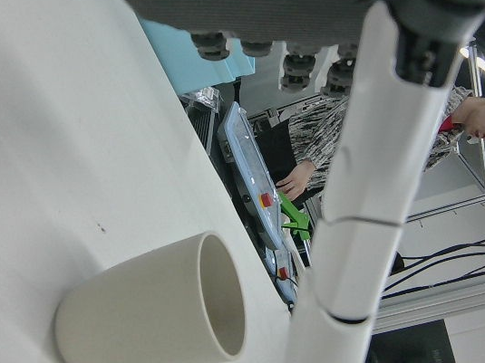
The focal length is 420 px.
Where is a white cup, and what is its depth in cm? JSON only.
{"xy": [169, 304], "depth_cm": 23.1}
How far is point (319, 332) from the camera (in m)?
0.113
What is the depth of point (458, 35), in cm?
7.4
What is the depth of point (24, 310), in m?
0.244
